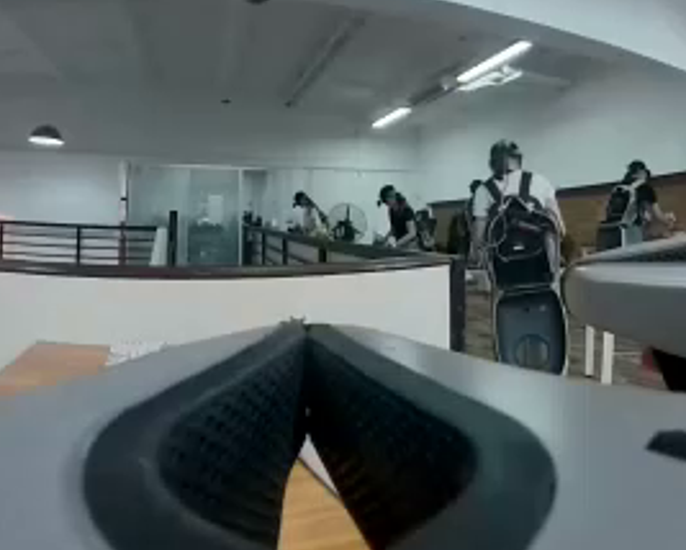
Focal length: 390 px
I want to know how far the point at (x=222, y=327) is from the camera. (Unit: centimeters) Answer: ~126 cm
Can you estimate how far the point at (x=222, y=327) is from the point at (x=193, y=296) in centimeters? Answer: ~13 cm
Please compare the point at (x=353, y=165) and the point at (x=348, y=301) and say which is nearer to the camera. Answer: the point at (x=348, y=301)
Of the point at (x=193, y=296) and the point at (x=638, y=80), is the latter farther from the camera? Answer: yes
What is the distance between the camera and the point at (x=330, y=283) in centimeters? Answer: ~136 cm
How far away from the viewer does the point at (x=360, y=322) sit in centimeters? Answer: ~142 cm
